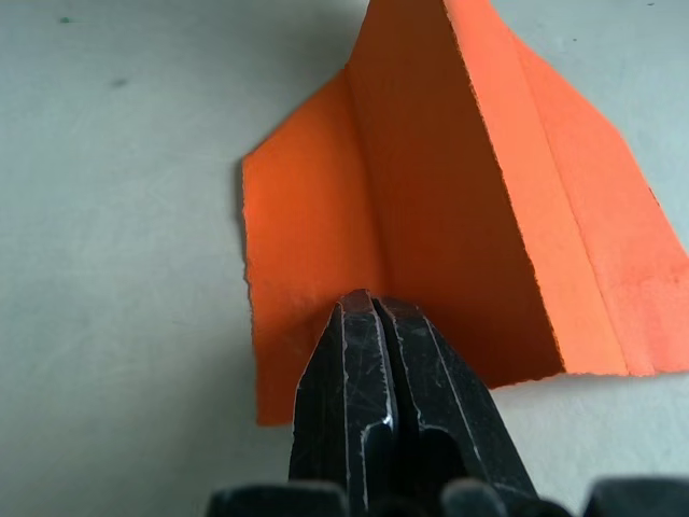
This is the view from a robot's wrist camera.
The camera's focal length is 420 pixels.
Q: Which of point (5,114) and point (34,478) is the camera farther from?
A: point (5,114)
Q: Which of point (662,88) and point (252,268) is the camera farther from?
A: point (662,88)
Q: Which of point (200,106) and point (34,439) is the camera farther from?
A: point (200,106)
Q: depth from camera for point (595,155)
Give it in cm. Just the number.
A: 13.4
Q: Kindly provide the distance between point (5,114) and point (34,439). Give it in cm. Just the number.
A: 9.2
